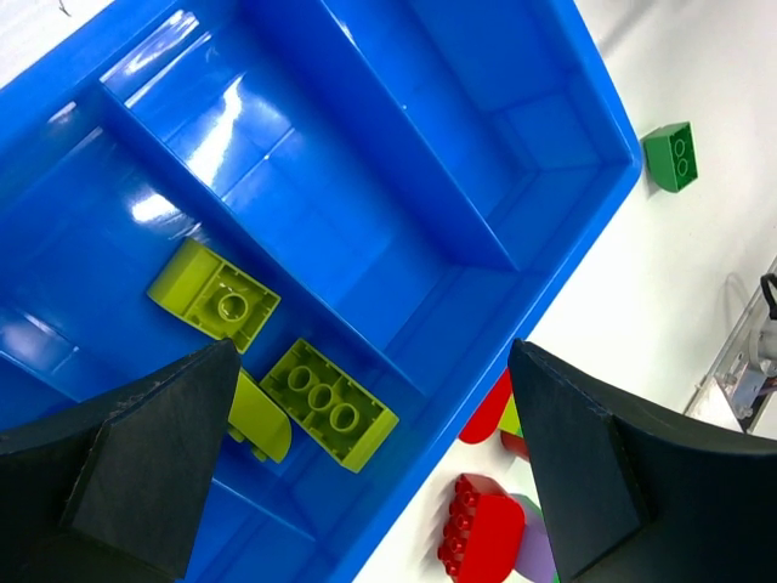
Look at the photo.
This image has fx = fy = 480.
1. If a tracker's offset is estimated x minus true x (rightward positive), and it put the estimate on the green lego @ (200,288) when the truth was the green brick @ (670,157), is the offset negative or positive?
Negative.
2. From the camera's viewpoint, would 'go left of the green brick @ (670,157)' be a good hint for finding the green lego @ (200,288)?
Yes.
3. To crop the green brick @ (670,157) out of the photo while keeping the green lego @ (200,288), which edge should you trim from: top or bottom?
Top.
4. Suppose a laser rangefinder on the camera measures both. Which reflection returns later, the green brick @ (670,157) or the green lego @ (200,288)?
The green brick.
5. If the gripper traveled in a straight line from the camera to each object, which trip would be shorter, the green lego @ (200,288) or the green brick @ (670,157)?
The green lego.
